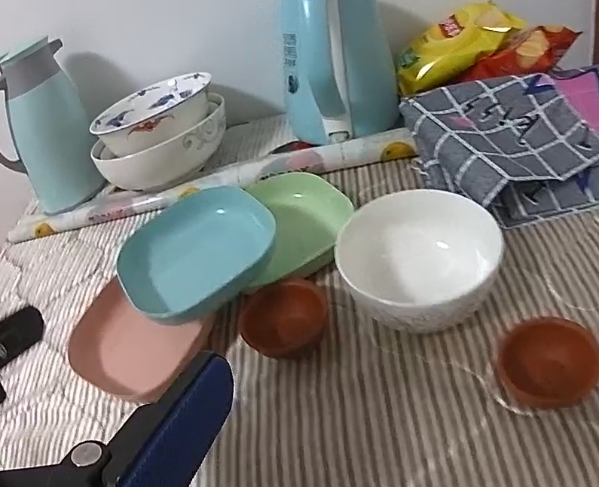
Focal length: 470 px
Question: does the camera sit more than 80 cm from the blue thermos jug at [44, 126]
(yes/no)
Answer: No.

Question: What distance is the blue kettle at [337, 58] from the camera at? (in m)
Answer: 0.477 m.

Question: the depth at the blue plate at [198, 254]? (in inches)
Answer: 16.7 in.

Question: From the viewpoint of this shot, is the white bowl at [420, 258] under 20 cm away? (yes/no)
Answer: No.

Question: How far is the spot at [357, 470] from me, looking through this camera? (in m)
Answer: 0.274 m.

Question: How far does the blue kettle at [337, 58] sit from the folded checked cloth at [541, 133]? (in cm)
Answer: 23.4 cm.

